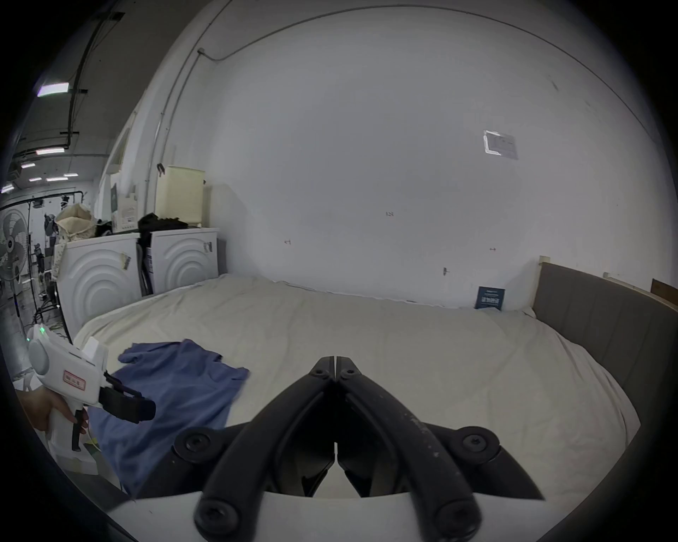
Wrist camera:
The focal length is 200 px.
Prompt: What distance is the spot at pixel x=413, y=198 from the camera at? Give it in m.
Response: 1.007 metres

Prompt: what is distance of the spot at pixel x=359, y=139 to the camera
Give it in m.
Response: 1.035 metres

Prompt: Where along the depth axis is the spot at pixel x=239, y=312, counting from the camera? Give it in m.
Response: 0.726 metres

